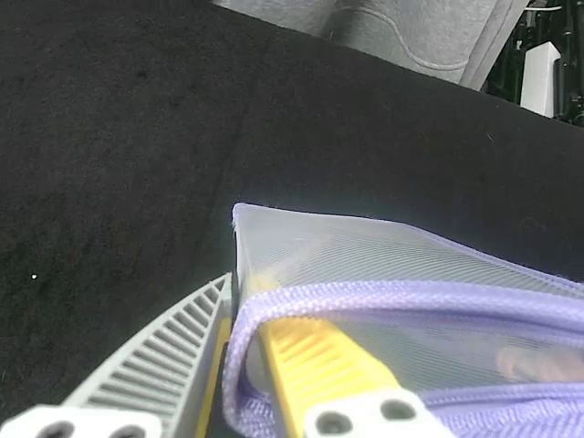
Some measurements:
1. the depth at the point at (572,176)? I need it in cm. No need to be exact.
29 cm or so.
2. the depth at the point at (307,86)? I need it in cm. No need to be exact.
29 cm or so.
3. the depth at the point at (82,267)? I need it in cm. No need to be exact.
26 cm or so.
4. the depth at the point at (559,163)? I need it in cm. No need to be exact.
29 cm or so.
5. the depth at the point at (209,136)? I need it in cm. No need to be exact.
28 cm or so.
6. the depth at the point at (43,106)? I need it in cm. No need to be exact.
28 cm or so.
